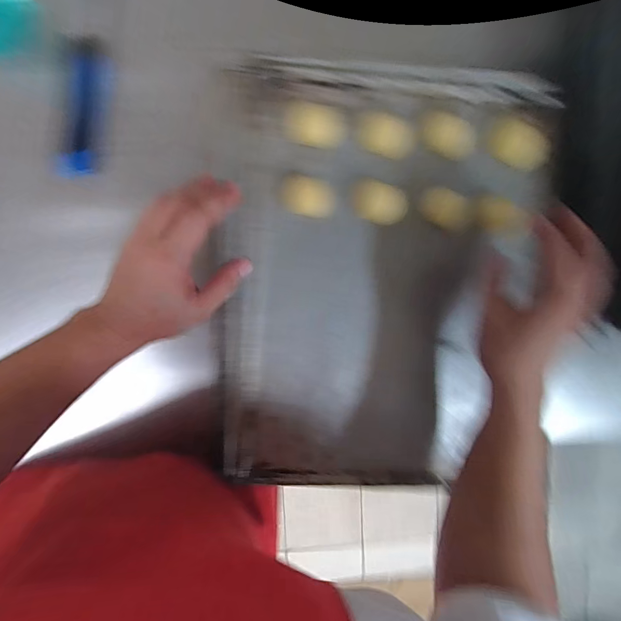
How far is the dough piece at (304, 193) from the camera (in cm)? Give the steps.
Edge pixels: (280, 195), (335, 195)
Real size ≈ 5.7 cm
Apparent size = 335 − 280 = 55 px
Focal length ≈ 360 px
Depth = focal length × real size / apparent size = 360 × 5.7 / 55 = 37.3 cm
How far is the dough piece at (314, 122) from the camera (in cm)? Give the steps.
Edge pixels: (283, 124), (345, 124)
Real size ≈ 6.4 cm
Apparent size = 345 − 283 = 62 px
Depth = focal length × real size / apparent size = 360 × 6.4 / 62 = 37.2 cm
